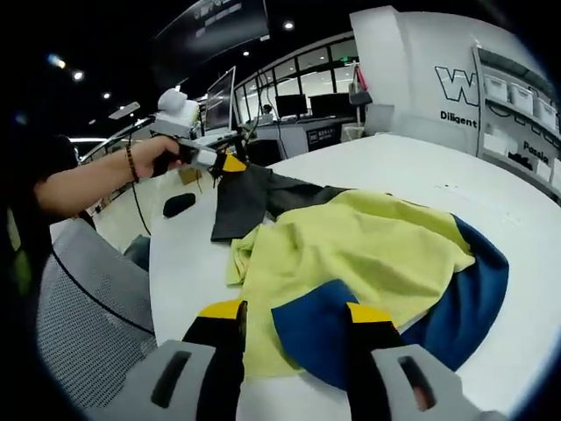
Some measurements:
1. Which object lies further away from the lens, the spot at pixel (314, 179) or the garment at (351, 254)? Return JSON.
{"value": "spot at pixel (314, 179)"}
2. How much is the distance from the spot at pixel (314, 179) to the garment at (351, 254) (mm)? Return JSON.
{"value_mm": 277}
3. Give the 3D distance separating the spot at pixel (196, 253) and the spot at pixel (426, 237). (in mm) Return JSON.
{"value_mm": 314}
